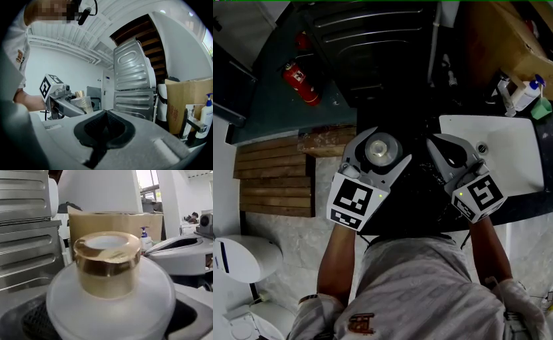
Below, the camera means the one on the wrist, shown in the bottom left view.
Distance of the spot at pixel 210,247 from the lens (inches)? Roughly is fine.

About 5 inches.

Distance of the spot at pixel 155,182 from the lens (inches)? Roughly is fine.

About 187 inches.

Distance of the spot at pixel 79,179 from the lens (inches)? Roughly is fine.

About 57 inches.

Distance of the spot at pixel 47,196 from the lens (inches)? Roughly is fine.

About 20 inches.

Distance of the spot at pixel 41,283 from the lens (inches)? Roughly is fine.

About 22 inches.

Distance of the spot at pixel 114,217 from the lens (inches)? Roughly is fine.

About 22 inches.

